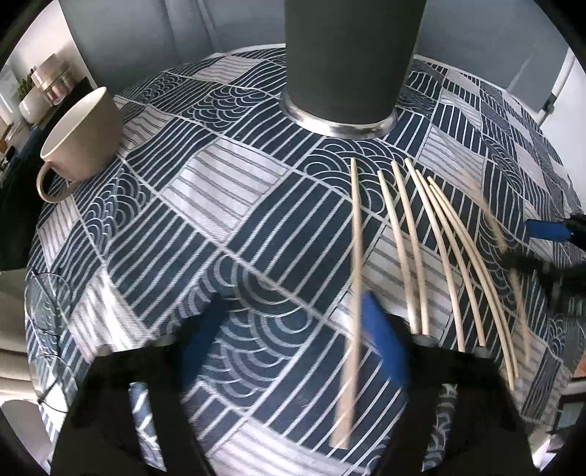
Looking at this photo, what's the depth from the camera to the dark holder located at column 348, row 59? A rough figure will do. 11 cm.
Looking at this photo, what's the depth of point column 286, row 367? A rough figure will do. 11 cm.
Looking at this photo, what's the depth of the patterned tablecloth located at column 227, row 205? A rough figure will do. 15 cm.
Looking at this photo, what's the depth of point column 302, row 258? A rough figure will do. 13 cm.
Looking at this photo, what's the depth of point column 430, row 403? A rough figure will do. 4 cm.
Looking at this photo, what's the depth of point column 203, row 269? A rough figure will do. 13 cm.
